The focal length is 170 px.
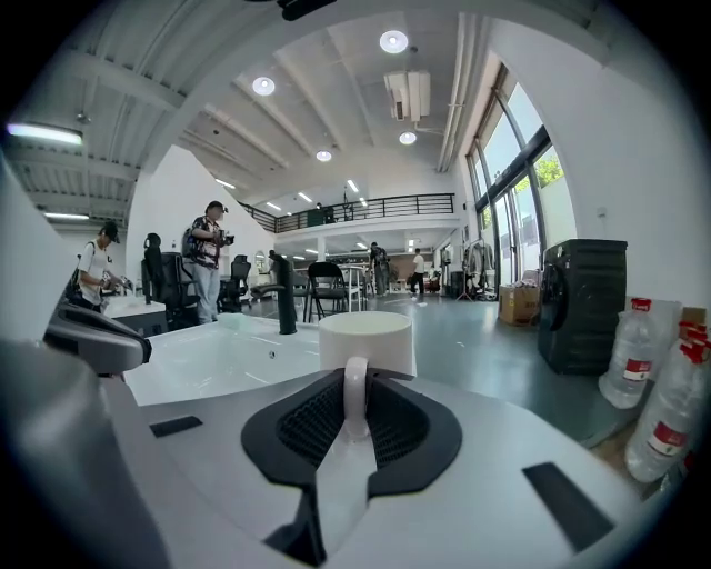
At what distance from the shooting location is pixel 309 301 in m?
2.055

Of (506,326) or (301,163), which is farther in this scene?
(301,163)

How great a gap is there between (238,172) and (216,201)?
6.295 meters

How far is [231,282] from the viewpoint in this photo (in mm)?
2750

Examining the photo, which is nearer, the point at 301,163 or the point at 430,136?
the point at 430,136

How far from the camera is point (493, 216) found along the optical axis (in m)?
3.050

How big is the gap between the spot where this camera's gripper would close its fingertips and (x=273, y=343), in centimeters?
30.9

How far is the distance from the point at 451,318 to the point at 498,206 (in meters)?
3.010

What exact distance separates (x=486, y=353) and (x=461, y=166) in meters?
5.504

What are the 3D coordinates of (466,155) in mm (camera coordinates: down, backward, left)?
(-4027, -3824, -3356)

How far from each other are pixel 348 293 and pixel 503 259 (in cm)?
342.2

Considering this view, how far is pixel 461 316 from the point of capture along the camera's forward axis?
7.385 feet

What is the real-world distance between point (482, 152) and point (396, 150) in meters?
3.201

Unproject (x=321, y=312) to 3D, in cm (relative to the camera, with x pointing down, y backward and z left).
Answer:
(37.2, -230.6, 48.7)

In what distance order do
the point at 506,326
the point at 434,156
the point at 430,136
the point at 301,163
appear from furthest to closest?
1. the point at 301,163
2. the point at 434,156
3. the point at 430,136
4. the point at 506,326

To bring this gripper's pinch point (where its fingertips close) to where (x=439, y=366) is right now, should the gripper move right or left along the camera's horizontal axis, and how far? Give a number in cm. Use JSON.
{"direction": "right", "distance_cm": 57.2}

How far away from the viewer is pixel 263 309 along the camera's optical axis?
3126mm

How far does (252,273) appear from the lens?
4060 millimetres

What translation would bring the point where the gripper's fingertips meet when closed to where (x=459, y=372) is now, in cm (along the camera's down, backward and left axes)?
(49.2, -78.8, -65.5)

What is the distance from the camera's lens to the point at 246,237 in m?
3.931

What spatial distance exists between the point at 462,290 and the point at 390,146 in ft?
17.773

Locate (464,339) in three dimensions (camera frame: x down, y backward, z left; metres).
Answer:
(0.511, -1.412, -1.040)

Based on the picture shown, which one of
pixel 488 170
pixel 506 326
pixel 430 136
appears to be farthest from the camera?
pixel 430 136

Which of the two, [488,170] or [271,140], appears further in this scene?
[271,140]

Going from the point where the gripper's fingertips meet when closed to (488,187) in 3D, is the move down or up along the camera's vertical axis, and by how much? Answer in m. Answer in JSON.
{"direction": "up", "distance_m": 2.435}

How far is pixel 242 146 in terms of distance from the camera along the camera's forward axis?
14.063 feet

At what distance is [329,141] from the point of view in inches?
195.47
